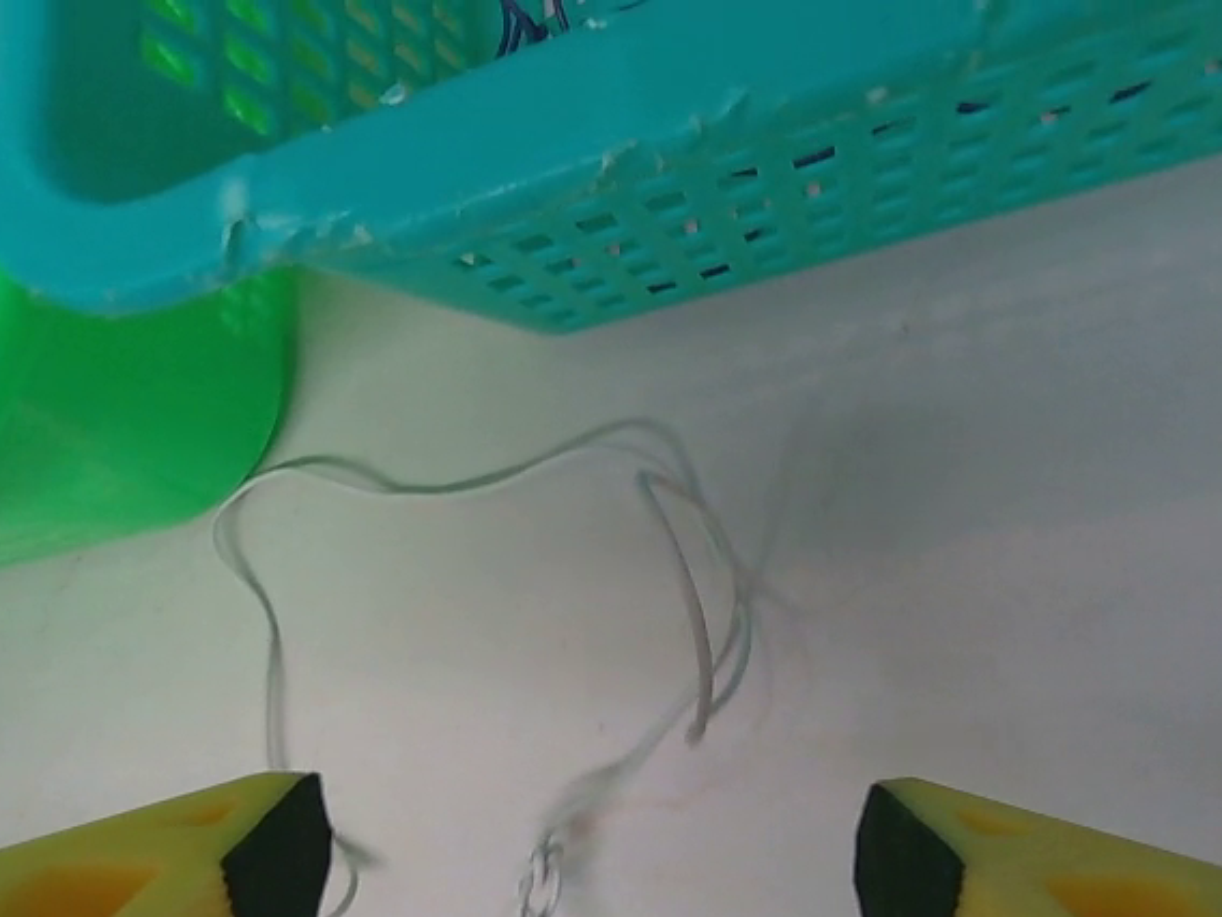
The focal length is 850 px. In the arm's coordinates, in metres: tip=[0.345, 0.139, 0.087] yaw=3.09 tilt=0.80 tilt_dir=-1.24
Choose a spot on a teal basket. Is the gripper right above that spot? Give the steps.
Teal basket: pixel (659, 151)
Spot straight below the gripper: (725, 787)
Gap right in the picture ≈ 0.017 m (measured parallel to the ground, though from here the point appears left of the landing spot)
Gap up in the picture ≈ 0.059 m
Picture right, in the arm's axes = (cos(yaw), sin(yaw)) = (cos(3.09), sin(3.09)) = (-0.999, 0.052)
Picture up, in the arm's axes = (-sin(yaw), cos(yaw)) = (-0.052, -0.999)
Move = gap right × picture right + gap up × picture up = 0.017 × (-0.999, 0.052) + 0.059 × (-0.052, -0.999) = (-0.020, -0.058) m
Target = tip + move = (0.345, 0.139) + (-0.020, -0.058) = (0.325, 0.081) m
Distance to move = √((-0.020)² + (-0.058)²) = 0.061 m
Lined up (within 0.02 m)? 0.061 ≥ 0.02, so no
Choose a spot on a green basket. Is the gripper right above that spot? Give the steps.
Green basket: pixel (57, 429)
Spot straight below the gripper: (725, 787)
Gap right in the picture ≈ -0.104 m
Gap up in the picture ≈ 0.061 m
Picture right, in the arm's axes = (cos(yaw), sin(yaw)) = (cos(3.09), sin(3.09)) = (-0.999, 0.052)
Picture up, in the arm's axes = (-sin(yaw), cos(yaw)) = (-0.052, -0.999)
Move = gap right × picture right + gap up × picture up = -0.104 × (-0.999, 0.052) + 0.061 × (-0.052, -0.999) = (0.101, -0.066) m
Target = tip + move = (0.345, 0.139) + (0.101, -0.066) = (0.446, 0.073) m
Distance to move = √(0.101² + (-0.066)²) = 0.121 m
Lined up (within 0.02 m)? 0.121 ≥ 0.02, so no
